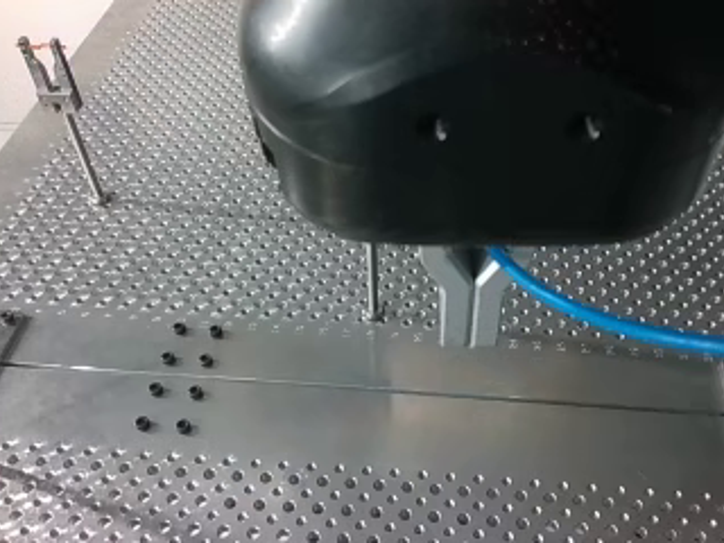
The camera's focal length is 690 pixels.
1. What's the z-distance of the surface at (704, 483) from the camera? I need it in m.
The camera is 0.474 m from the surface at (704, 483).
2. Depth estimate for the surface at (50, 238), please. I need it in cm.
Close to 66.8 cm.
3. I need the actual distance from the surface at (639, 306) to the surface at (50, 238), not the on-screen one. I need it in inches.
roughly 21.3 in
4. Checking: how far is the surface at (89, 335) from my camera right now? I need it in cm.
I'd say 58.6 cm.
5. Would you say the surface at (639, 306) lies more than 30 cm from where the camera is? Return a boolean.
true
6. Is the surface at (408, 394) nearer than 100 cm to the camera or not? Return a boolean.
true
